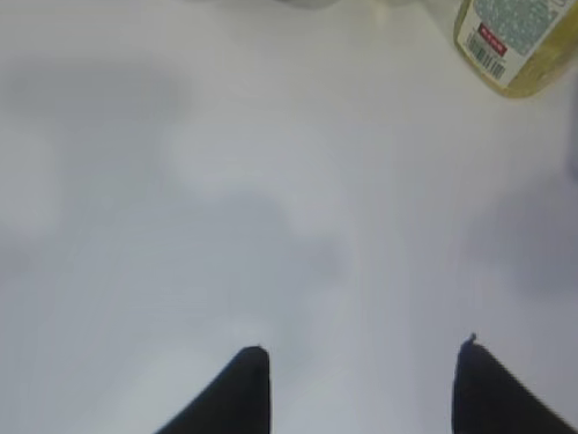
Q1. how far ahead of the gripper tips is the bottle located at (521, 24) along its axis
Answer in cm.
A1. about 16.2 cm

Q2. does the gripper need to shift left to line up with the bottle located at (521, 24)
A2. no

